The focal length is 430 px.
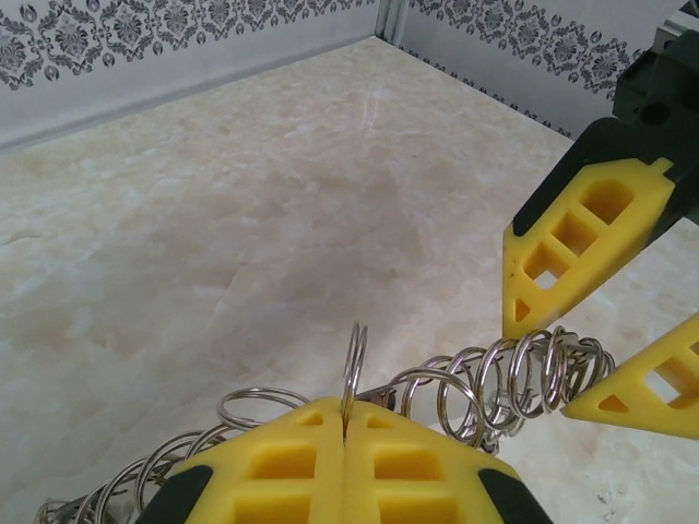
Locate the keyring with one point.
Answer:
(354, 355)

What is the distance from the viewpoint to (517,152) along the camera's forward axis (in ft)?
1.78

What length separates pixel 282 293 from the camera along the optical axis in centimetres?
35.0

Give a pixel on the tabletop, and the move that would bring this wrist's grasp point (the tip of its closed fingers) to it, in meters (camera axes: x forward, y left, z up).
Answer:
(218, 218), offset (0.300, 0.114, 0.077)

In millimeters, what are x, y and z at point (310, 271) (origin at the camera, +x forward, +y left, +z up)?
(369, 27, -5)

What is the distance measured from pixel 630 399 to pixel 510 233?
0.05 m

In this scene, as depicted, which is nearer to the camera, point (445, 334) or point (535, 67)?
point (445, 334)

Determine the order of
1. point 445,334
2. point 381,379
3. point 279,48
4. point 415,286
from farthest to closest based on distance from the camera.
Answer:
point 279,48 > point 415,286 > point 445,334 > point 381,379

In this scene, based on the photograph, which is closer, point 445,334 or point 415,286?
point 445,334

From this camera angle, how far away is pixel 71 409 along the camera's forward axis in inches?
10.57

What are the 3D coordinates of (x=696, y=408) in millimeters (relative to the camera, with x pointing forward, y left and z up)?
(98, -82, -33)

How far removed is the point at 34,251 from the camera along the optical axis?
34.1 centimetres

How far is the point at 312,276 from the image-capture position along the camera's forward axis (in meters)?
0.37

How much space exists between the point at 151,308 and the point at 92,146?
0.718ft

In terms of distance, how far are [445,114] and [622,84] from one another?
0.48 meters

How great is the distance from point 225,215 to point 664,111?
1.132ft

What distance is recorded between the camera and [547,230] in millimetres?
120

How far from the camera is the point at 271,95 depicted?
1.794 ft

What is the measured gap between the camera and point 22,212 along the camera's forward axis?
365 mm
